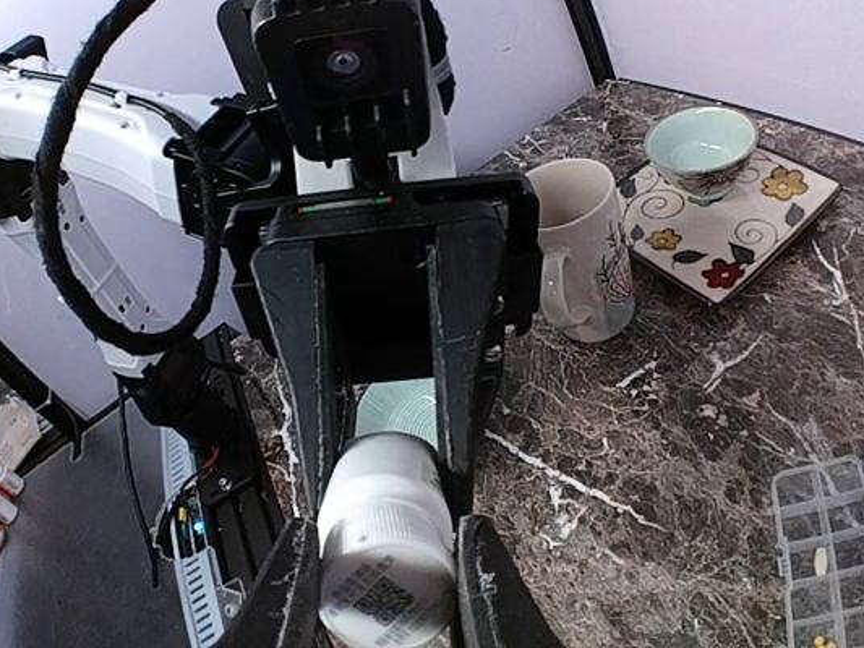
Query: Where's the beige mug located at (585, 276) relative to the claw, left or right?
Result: Right, that's it.
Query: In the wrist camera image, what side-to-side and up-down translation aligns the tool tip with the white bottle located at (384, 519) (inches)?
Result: Translate 0.0 inches to the left and 0.4 inches up.
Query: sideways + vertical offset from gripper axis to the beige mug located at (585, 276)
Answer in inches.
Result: To line the gripper up with the beige mug located at (585, 276) in its own frame, it should move 5.9 inches to the right and 3.8 inches down.
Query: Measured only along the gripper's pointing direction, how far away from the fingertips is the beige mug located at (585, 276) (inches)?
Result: Looks like 11.6 inches.
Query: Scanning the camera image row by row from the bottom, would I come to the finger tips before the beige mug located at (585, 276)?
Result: Yes.
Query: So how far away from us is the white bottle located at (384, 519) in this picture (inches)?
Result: 3.4 inches or so.
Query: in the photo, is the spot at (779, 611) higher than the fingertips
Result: No.
